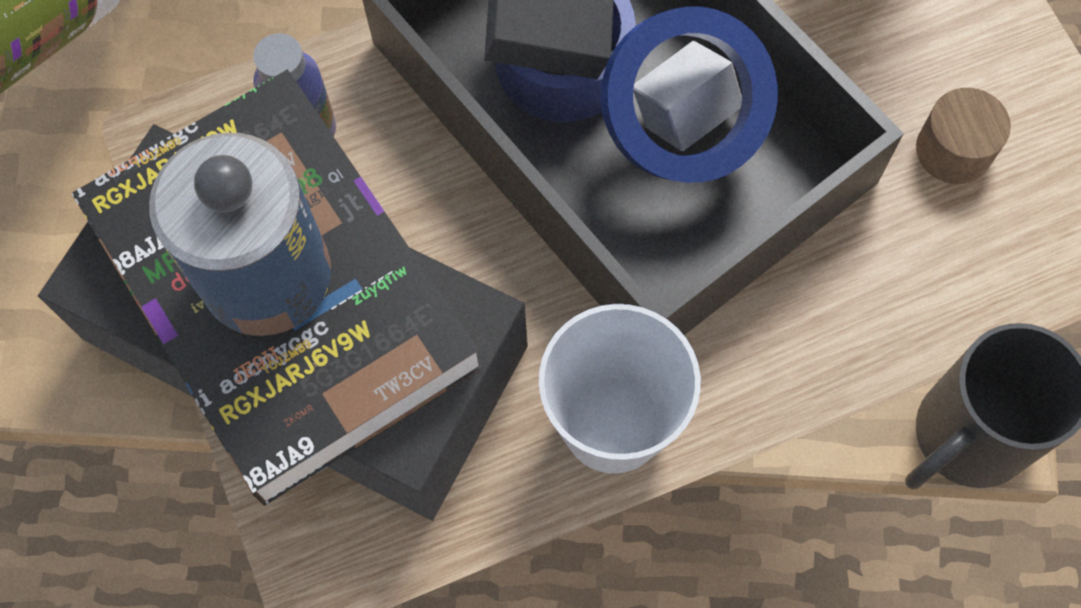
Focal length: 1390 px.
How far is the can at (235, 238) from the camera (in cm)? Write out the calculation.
Actual size ≈ 7.1 cm
Opposite edges: (185, 275), (303, 191)
Size in pixels = √((303 − 185)² + (275 − 191)²) = 145 px
Distance from the camera = focal length × actual size ÷ size in pixels = 1390 × 7.1 ÷ 145 = 68.1 cm
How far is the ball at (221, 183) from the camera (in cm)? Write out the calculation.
Actual size ≈ 2.7 cm
Opposite edges: (197, 196), (248, 170)
Size in pixels = √((248 − 197)² + (196 − 170)²) = 57 px
Distance from the camera = focal length × actual size ÷ size in pixels = 1390 × 2.7 ÷ 57 = 65.8 cm
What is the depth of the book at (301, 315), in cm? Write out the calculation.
Actual size ≈ 21.5 cm
Opposite edges: (187, 126), (374, 436)
Size in pixels = √((374 − 187)² + (436 − 126)²) = 362 px
Distance from the camera = focal length × actual size ÷ size in pixels = 1390 × 21.5 ÷ 362 = 82.6 cm
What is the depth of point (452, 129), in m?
0.935
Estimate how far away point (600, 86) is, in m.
0.910
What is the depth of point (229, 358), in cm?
76.7
